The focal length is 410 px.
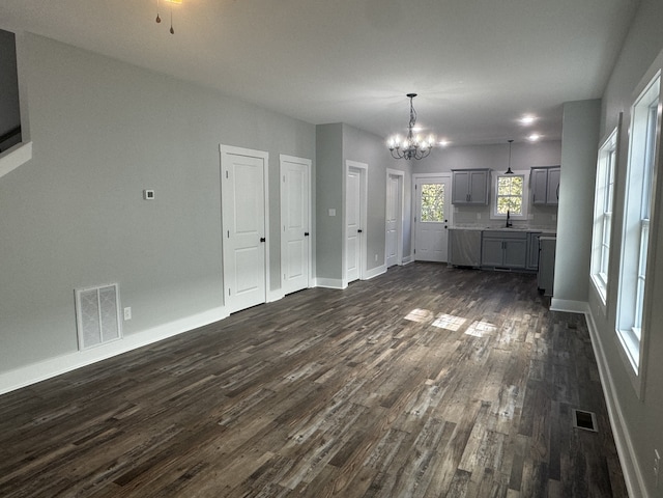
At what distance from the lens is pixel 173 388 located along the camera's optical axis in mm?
3215

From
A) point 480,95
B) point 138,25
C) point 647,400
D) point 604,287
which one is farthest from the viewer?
point 480,95

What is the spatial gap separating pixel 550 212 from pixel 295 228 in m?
5.73

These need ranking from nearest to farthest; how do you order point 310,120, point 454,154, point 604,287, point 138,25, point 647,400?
point 647,400, point 138,25, point 604,287, point 310,120, point 454,154

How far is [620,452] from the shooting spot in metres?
2.33

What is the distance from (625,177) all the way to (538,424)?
5.91ft

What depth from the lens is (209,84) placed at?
4586 mm

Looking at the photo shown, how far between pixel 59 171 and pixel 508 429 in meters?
3.89

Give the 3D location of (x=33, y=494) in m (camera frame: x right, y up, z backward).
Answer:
(-1.46, -1.20, -2.03)

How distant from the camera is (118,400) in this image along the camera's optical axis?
9.90 ft

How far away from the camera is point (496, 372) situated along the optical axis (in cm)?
350

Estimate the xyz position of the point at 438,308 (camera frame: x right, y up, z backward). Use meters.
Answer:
(1.46, -0.81, -5.63)

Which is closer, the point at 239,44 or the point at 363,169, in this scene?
the point at 239,44

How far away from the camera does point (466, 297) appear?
249 inches

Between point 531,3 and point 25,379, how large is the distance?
461 centimetres

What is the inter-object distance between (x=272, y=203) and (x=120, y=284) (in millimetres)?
2531

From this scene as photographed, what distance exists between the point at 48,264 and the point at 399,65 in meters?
3.54

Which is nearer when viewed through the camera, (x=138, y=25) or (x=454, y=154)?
(x=138, y=25)

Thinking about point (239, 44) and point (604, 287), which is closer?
point (239, 44)

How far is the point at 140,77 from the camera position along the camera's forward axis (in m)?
4.00

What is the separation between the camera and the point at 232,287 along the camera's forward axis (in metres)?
5.28

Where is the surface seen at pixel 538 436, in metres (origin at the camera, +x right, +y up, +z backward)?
(1.27, -1.15, -2.54)

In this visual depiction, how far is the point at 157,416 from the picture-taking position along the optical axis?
2.79 meters
